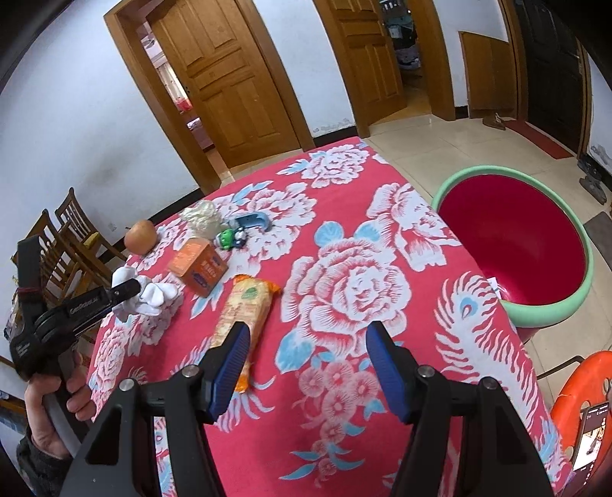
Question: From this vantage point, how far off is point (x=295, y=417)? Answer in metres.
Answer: 0.141

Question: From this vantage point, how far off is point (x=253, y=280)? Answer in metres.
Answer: 0.208

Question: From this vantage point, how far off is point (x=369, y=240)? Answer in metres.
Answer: 0.222

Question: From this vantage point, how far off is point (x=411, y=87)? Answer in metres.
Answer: 2.309

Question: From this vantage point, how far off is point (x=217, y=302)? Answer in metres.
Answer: 0.237

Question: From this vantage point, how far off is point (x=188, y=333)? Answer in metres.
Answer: 0.223

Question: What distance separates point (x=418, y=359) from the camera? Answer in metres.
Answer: 0.140

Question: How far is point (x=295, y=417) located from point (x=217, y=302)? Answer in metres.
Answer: 0.146

